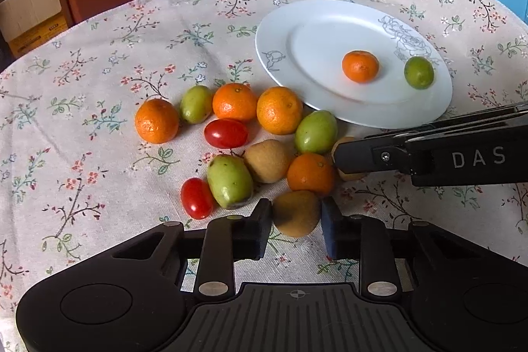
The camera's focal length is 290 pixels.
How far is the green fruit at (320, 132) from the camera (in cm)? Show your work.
Physical size ≈ 2.8 cm
Edges: (295, 132), (337, 132)
Size in the image = 337 - 295 = 42 px
Distance from the camera = focal length * physical size / size in the image = 290 * 2.8 / 42 = 19.3 cm
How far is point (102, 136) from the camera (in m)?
0.188
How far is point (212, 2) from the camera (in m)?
0.306
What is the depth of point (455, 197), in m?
0.194
